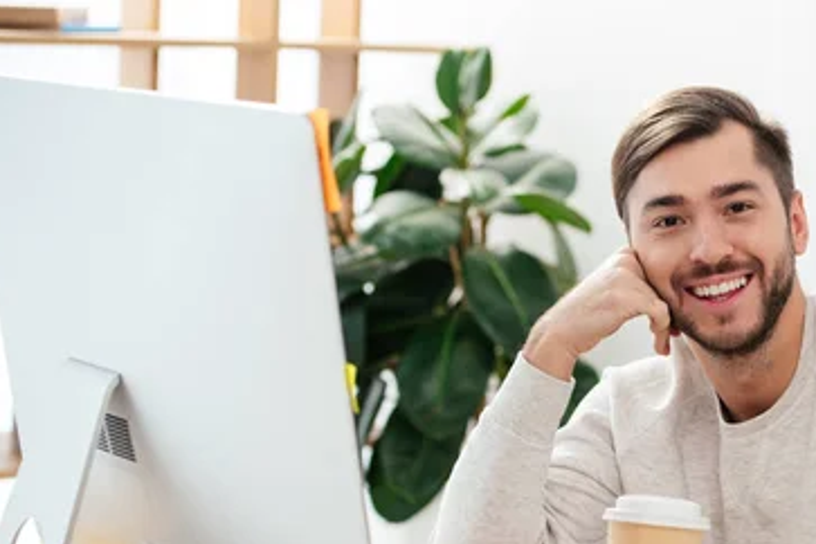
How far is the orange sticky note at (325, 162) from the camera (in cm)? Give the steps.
Edges: (317, 108), (336, 215)
Physical size ~ 7.2 cm
Size in the image = sqrt((336 - 317)**2 + (215 - 108)**2) = 109 px
Focal length ~ 1870 px
Depth = focal length * physical size / size in the image = 1870 * 7.2 / 109 = 123.5 cm
